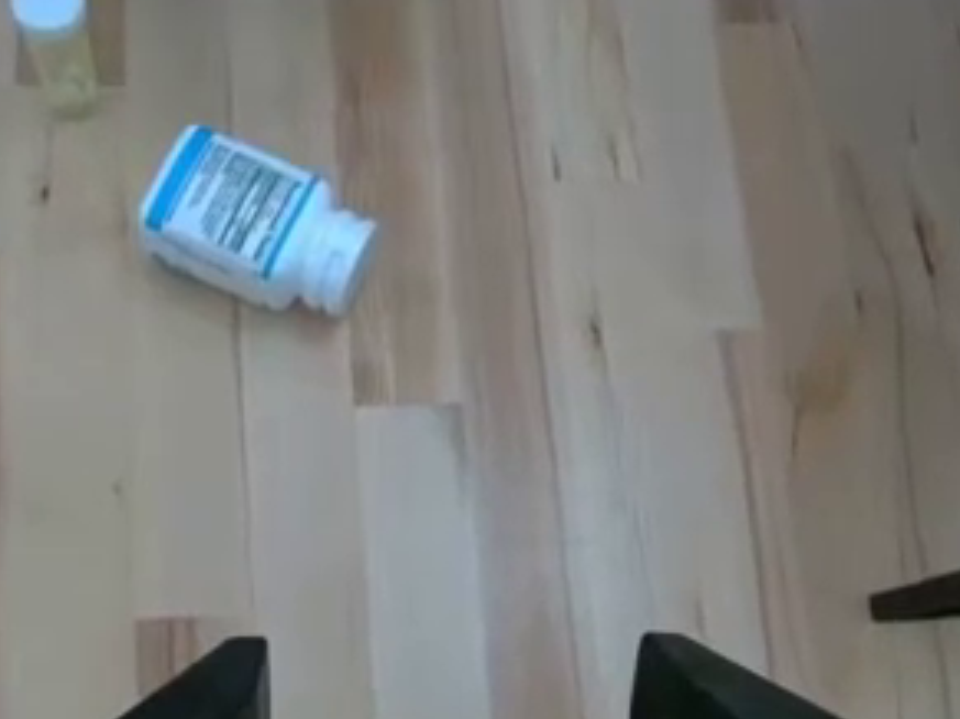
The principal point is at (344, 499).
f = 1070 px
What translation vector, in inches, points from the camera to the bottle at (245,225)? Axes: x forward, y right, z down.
(15.7, -1.7, -4.0)

